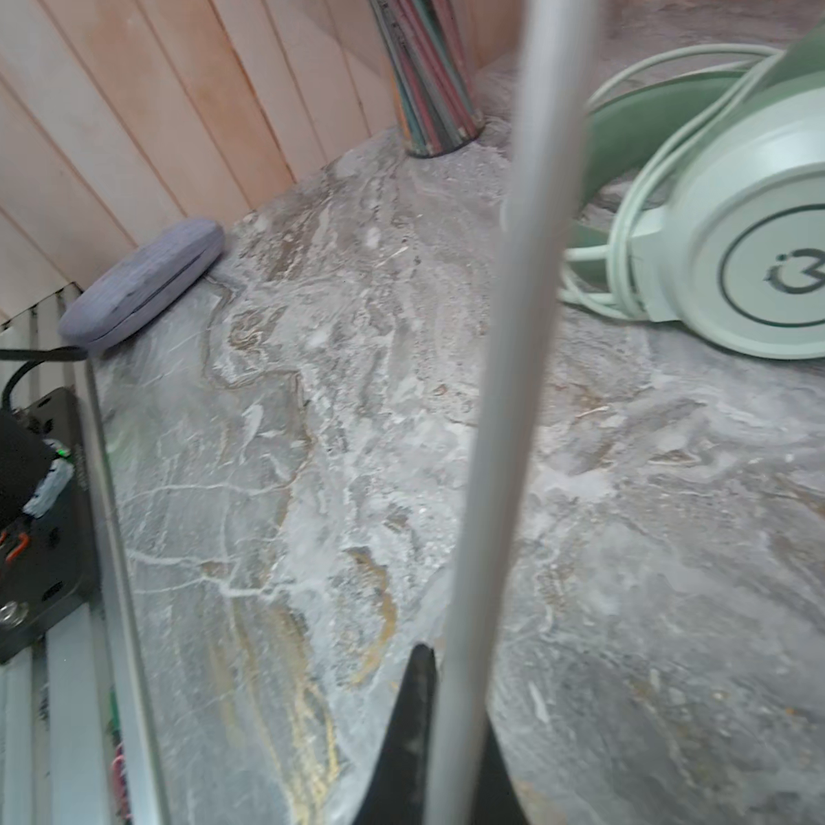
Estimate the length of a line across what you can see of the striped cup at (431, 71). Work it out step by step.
True size ≈ 5.9 cm
Edge pixels: (395, 80), (460, 64)
Size in the image = √((460 − 395)² + (80 − 64)²) = 67 px
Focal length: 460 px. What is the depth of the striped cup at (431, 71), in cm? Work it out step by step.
Depth = focal length × true size / size in the image = 460 × 5.9 / 67 = 40.5 cm
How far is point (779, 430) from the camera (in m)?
0.187
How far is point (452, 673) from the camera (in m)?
0.082
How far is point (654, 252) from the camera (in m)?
0.194
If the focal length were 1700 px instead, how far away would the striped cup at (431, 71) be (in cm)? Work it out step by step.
Depth = focal length × true size / size in the image = 1700 × 5.9 / 67 = 149.7 cm
